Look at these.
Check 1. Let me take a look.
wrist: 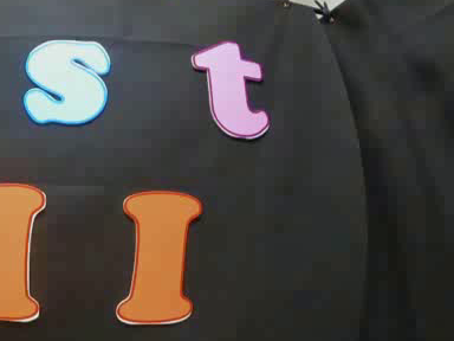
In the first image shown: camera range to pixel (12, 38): 82.4 centimeters
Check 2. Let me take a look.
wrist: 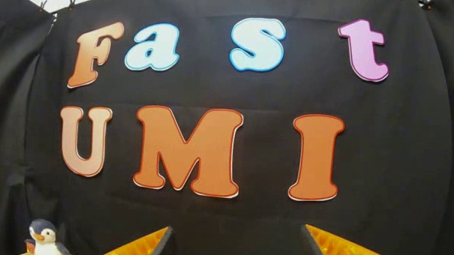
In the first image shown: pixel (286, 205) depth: 95.6 centimeters
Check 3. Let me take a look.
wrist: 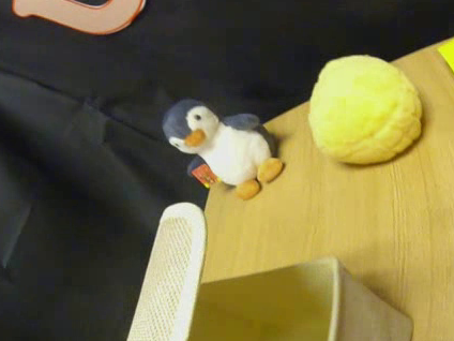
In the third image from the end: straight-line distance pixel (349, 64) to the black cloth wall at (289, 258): 76.4 centimeters
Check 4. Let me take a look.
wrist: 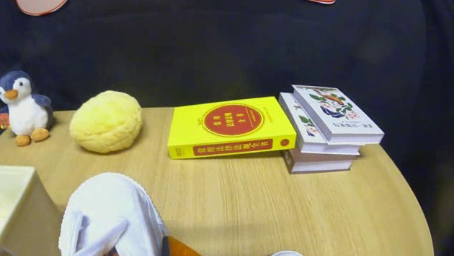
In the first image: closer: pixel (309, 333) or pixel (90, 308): pixel (90, 308)
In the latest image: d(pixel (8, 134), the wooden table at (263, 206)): 76.4 centimeters
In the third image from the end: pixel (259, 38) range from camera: 85.5 centimeters
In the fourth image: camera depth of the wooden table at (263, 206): 38.9 centimeters
